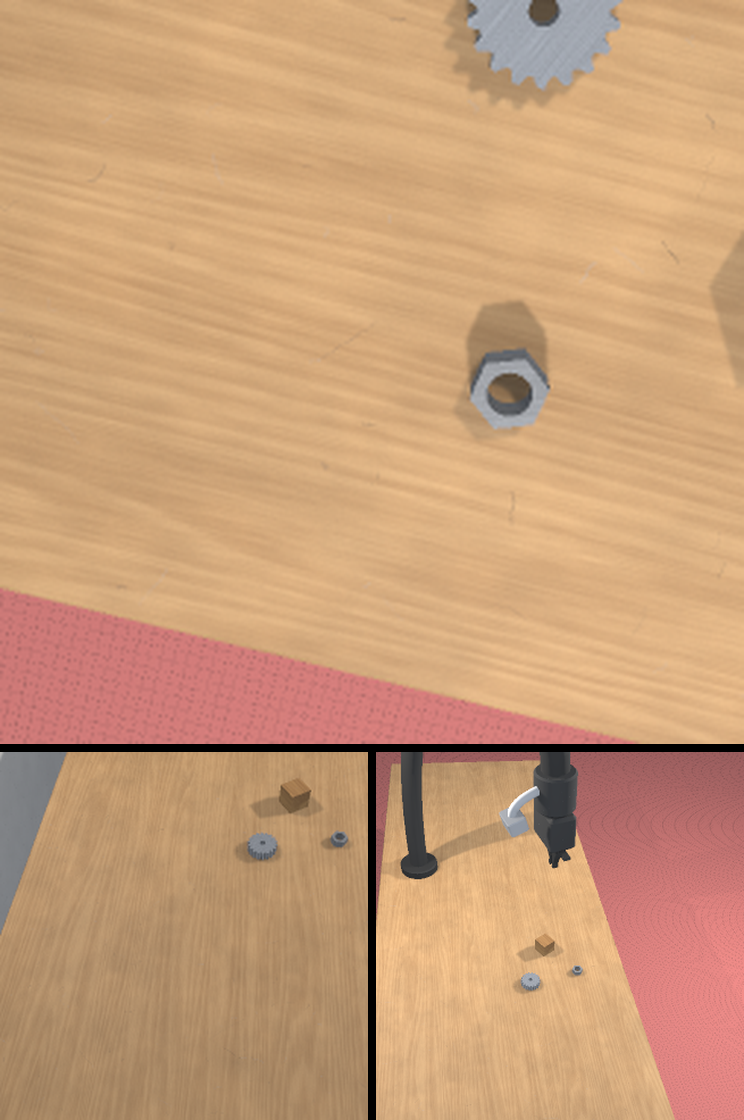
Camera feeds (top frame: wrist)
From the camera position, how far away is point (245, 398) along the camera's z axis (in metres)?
0.430

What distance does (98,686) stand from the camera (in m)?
1.236

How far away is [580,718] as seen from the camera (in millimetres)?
456

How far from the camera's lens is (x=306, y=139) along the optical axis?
40.4 cm
